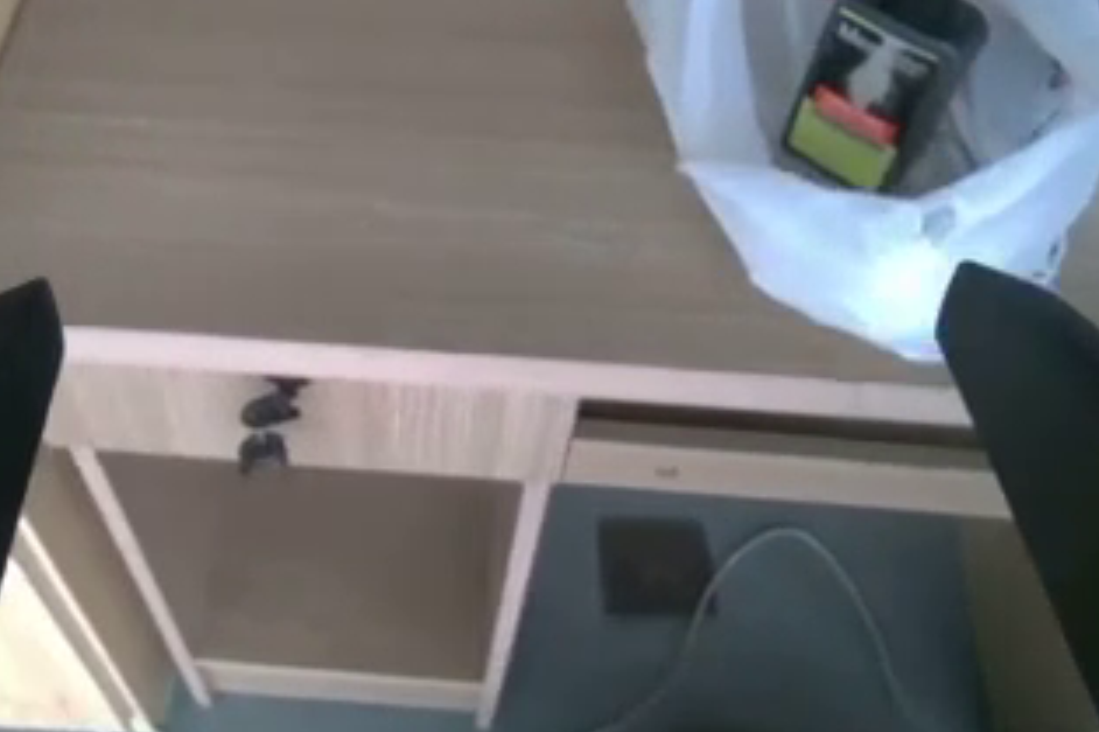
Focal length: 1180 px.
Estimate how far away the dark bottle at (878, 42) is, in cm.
49.5
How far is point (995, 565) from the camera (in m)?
1.114
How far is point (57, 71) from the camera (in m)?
0.603
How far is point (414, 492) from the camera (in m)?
1.115
